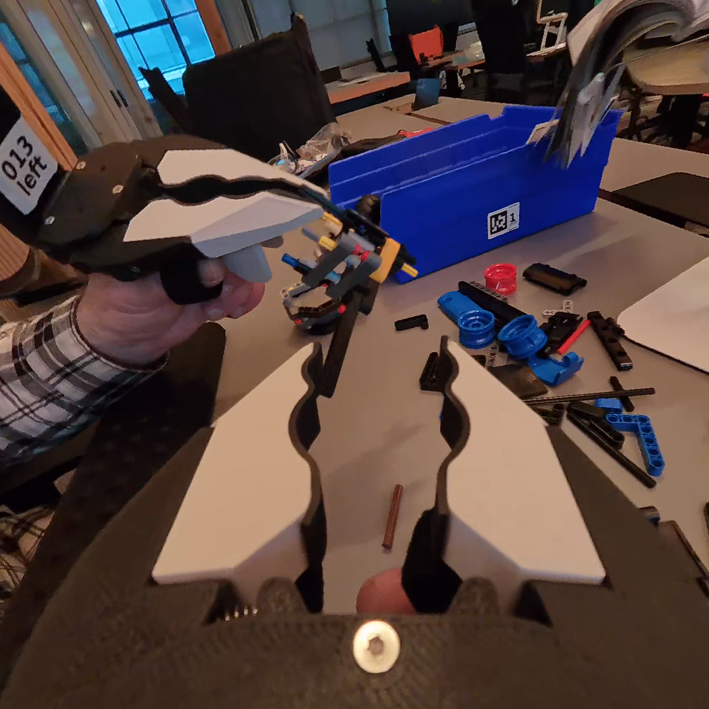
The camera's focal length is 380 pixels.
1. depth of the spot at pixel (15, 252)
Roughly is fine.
about 0.60 m
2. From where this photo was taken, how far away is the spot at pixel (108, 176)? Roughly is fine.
about 0.23 m
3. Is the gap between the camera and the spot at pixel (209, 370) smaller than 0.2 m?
no
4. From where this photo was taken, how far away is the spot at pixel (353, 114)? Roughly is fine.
about 1.58 m
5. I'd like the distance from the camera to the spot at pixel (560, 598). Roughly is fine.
about 0.05 m
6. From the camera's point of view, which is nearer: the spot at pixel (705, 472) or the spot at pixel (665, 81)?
the spot at pixel (705, 472)
